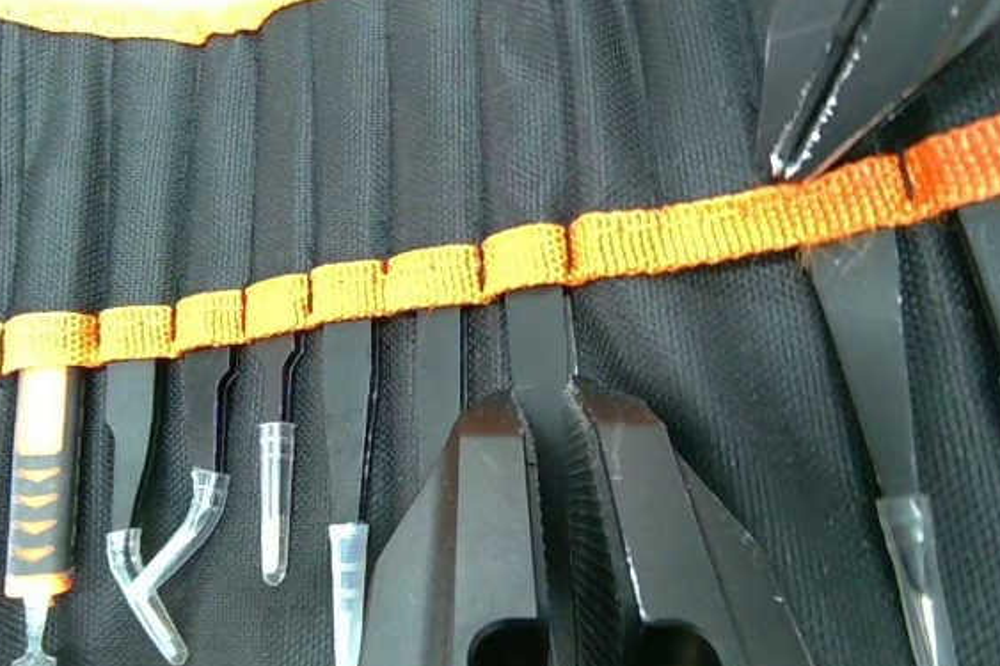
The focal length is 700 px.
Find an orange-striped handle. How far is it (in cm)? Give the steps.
Pixel: (47, 427)
Edge pixels: (37, 593), (50, 368)
Apparent size = √((50 - 37)² + (593 - 368)²) = 225 px
Actual size ≈ 3.9 cm
Depth = focal length · actual size / apparent size = 700 · 3.9 / 225 = 12.1 cm
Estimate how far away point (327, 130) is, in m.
0.125
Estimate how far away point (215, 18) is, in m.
0.138
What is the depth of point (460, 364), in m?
0.104
